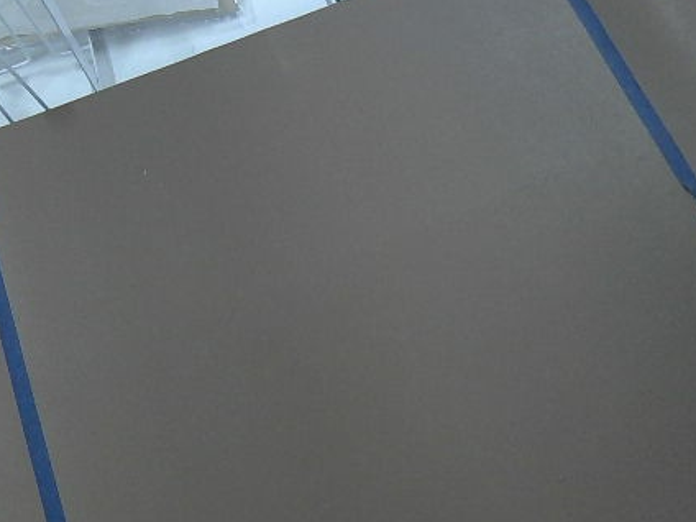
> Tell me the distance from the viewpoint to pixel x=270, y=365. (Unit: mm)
428 millimetres
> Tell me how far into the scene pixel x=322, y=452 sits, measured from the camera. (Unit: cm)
41.2 centimetres
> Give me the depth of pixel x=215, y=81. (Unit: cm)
48.6 centimetres
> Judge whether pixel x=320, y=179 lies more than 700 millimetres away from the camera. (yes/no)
No
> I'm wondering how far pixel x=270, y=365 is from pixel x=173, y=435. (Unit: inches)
2.6 inches
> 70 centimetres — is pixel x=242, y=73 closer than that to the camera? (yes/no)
Yes
